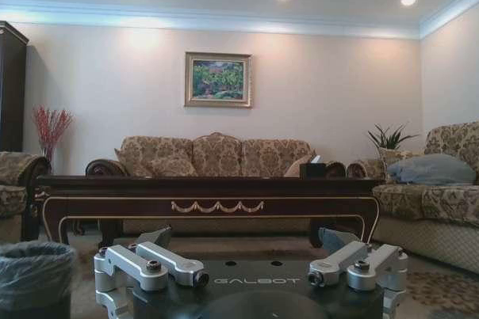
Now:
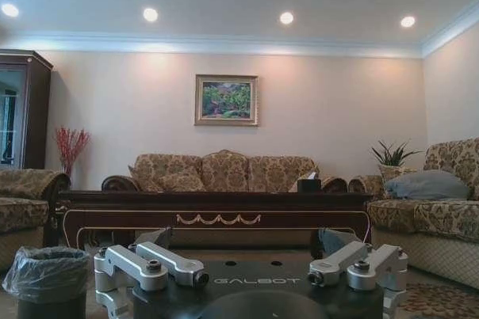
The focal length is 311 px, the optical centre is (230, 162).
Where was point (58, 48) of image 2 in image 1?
[33, 20]
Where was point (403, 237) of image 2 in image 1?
[408, 224]
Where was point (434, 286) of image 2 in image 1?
[444, 275]
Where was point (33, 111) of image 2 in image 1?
[8, 89]
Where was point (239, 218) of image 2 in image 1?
[240, 206]
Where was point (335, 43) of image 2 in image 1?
[332, 22]
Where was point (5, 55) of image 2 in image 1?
out of view
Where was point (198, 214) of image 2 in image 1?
[195, 202]
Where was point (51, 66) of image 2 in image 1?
[27, 39]
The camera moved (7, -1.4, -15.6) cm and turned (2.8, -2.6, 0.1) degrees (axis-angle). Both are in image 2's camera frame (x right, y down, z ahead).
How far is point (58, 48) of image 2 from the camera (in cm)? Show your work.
Match in image 1: (33, 20)
Lens distortion: small
Without the rotation = (33, 20) rotated by (-2.8, 2.6, -0.1) degrees = (56, 42)
Parallax in y = 42 - 48 = -6 px, too small to triangulate
Depth ≈ 372.4 cm
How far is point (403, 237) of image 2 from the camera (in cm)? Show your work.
Match in image 1: (408, 224)
Lens distortion: small
Without the rotation = (408, 224) rotated by (-2.8, 2.6, -0.1) degrees = (430, 242)
Parallax in x = 430 - 403 = 27 px
Pixels from centre = 430 - 230 = 200 px
Depth = (focal length · move right - pixels from centre · move ahead) / parallax = (311 · 7 - 200 · (-15.6)) / 27 = (2177 - (-3120)) / 27 = 5297 / 27 = 196.2 cm
